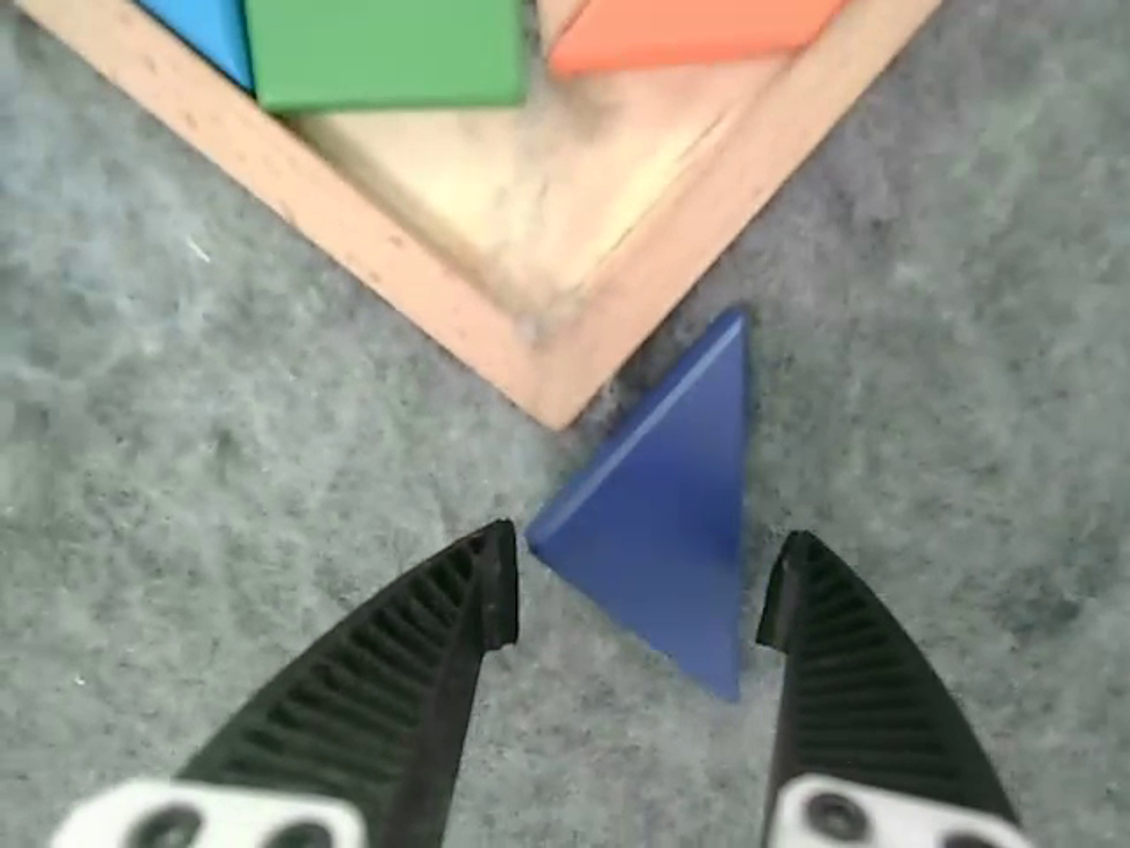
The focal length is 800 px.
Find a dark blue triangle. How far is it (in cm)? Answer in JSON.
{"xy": [661, 514], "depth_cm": 11.7}
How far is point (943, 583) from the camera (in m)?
0.139
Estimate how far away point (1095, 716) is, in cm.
14.6
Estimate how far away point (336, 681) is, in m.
0.092
